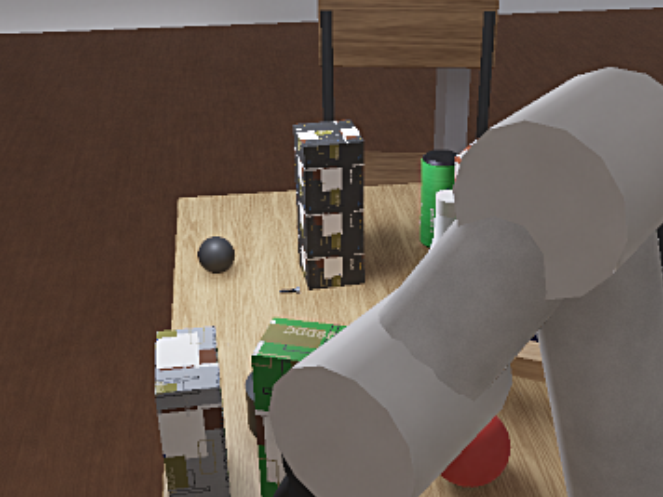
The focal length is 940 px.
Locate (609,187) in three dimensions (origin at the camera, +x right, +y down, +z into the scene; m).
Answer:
(0.114, -0.025, 0.384)

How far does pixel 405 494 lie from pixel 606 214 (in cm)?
15.1

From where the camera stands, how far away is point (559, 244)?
0.410 metres

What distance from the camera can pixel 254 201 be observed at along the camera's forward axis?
1.481 m

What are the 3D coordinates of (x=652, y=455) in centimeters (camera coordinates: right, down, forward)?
(15.7, 10.1, 45.4)

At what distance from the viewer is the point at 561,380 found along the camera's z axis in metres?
0.458

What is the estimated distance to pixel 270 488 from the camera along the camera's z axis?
0.861 metres

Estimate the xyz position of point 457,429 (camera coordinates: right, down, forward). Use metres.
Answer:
(0.058, 0.084, 0.434)

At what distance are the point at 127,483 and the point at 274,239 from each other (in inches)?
34.77

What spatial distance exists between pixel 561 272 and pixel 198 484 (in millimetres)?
537

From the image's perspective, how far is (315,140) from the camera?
115.8 cm

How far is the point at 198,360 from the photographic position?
33.36 inches

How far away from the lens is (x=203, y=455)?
2.765ft

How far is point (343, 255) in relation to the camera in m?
1.223

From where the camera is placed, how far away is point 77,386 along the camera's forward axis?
230.7 centimetres
